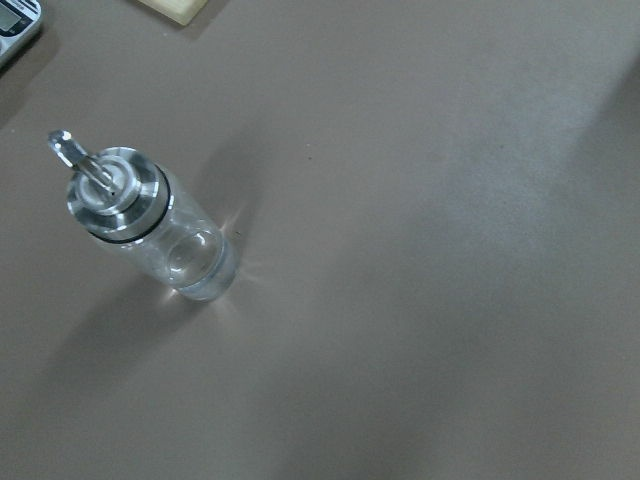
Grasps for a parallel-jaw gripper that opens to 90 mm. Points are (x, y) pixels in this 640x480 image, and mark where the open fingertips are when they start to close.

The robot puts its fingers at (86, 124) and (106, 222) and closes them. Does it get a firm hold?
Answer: Yes

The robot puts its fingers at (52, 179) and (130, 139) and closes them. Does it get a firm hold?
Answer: Yes

